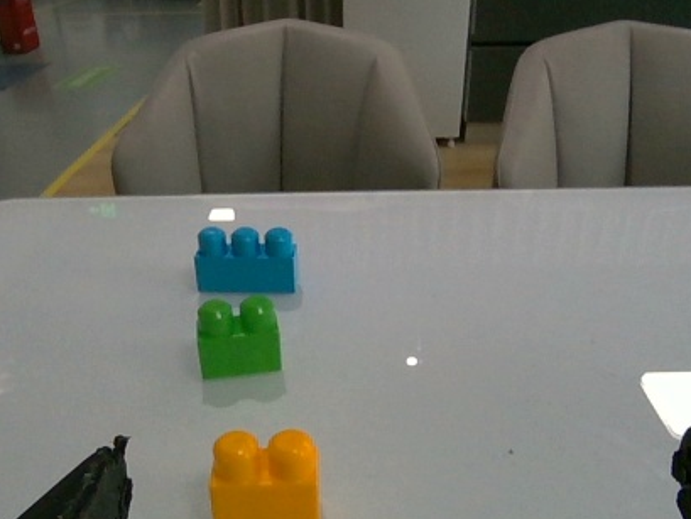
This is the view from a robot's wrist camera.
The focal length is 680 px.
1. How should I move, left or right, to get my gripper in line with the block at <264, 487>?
The answer is left.
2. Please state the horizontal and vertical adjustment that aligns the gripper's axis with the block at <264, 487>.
It's 4.2 centimetres to the left and 21.7 centimetres down.
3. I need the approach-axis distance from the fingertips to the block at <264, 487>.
19.9 centimetres ahead.
